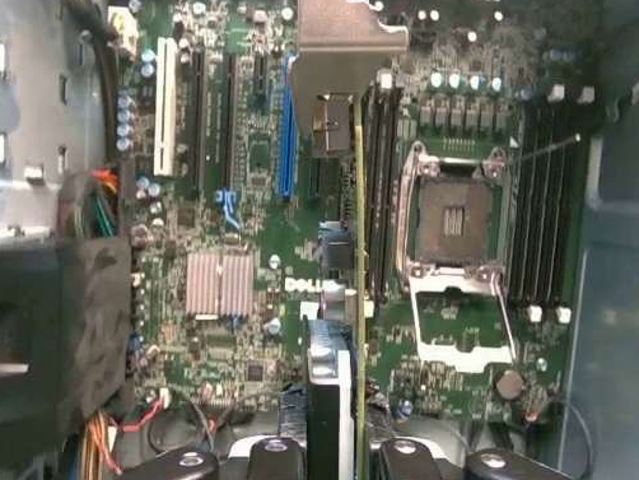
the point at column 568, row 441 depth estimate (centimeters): 35.1
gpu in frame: Y
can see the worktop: N
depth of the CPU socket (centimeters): 34.9
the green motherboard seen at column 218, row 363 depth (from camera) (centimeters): 34.8
